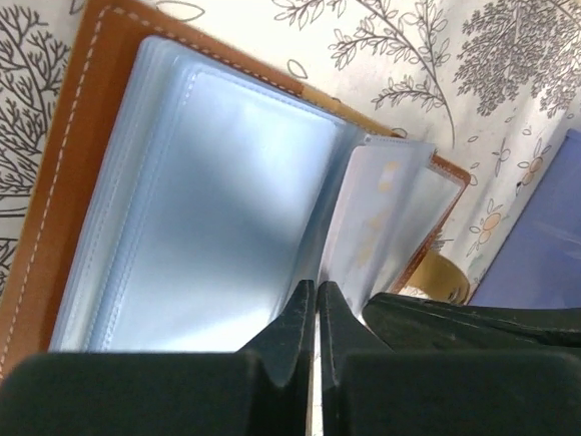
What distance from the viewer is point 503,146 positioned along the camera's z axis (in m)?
0.19

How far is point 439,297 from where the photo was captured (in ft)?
0.66

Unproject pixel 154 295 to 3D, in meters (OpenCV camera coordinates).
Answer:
(-0.039, 0.022, 0.127)

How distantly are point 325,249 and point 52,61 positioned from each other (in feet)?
0.30

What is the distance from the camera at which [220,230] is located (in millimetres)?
130

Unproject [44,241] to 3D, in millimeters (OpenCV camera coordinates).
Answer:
(-63, 6, 115)

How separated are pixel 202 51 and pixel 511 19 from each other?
0.385ft

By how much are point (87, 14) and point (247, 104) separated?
4.1cm

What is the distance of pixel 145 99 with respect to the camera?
0.11m

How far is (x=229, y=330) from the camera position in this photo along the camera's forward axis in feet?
0.50

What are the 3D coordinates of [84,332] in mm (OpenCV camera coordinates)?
(-57, 32, 123)

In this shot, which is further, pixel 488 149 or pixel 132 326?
pixel 488 149

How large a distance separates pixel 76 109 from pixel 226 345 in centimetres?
9.0

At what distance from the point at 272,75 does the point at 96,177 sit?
0.05m

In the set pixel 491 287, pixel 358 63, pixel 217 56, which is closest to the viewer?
pixel 217 56

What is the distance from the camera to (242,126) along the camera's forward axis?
12.0cm

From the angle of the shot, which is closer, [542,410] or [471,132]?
[542,410]

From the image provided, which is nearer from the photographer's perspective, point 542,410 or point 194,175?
point 542,410

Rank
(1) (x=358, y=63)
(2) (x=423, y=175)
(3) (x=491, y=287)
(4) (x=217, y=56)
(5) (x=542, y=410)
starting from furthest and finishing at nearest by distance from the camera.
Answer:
(3) (x=491, y=287) → (2) (x=423, y=175) → (1) (x=358, y=63) → (4) (x=217, y=56) → (5) (x=542, y=410)

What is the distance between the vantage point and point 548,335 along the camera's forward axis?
0.15m

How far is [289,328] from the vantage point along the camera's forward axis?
0.10 meters

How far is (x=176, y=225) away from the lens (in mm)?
121

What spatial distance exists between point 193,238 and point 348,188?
52mm
